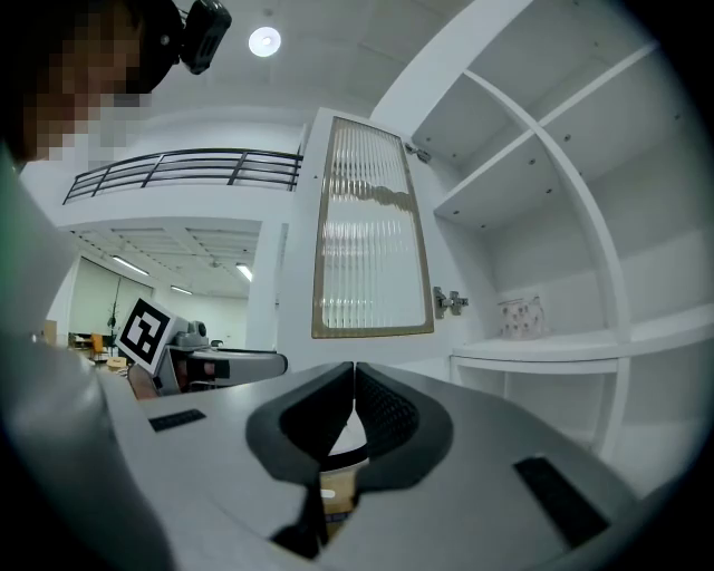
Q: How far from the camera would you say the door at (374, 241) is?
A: roughly 28.9 centimeters
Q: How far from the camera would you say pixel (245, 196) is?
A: roughly 154.5 centimeters
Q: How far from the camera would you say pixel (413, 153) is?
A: roughly 41.0 centimeters
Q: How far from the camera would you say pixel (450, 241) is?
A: roughly 36.0 centimeters
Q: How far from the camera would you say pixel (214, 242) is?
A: roughly 224.1 centimeters
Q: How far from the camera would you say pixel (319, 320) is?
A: roughly 22.7 centimeters
